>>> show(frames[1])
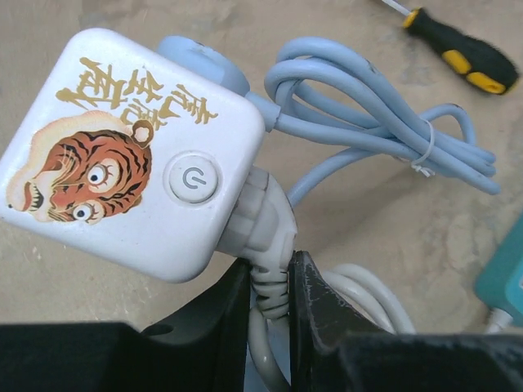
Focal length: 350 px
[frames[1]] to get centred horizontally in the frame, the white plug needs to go right.
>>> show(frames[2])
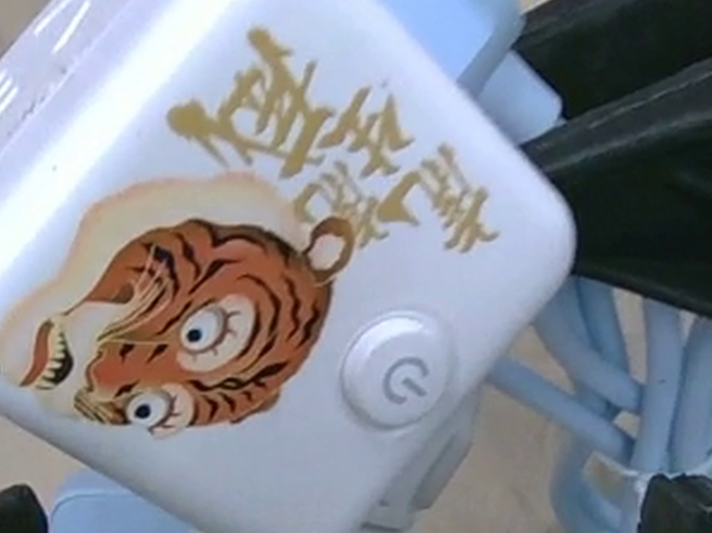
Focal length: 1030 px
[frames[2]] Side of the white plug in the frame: left.
